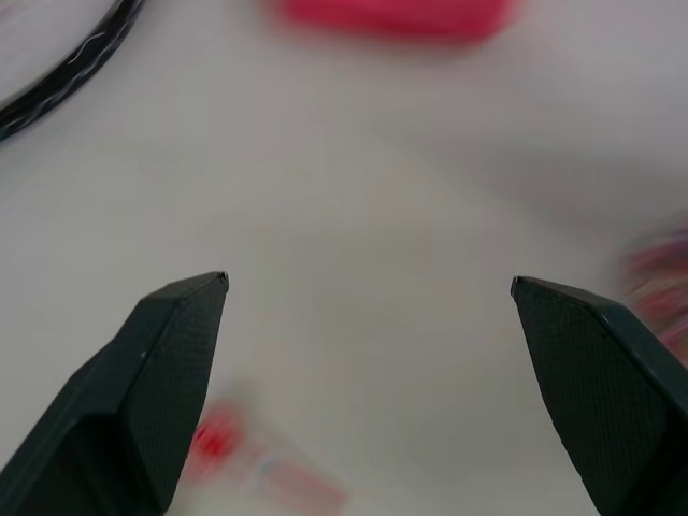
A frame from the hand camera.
Looking at point x=636, y=337 and point x=541, y=331, what sits nearer the lens is point x=636, y=337.
The direct distance between point x=597, y=436 and point x=189, y=353 works out to 7 centimeters.
Seen from the camera, point x=597, y=436 lies at a depth of 7 centimeters.
From point x=582, y=359 to point x=147, y=325 it is 7 centimeters.
In camera coordinates, point x=582, y=359 has a depth of 7 centimeters.
In camera coordinates, point x=147, y=325 has a depth of 7 centimeters.
The distance between the camera and point x=605, y=485 comes out to 7 centimeters.
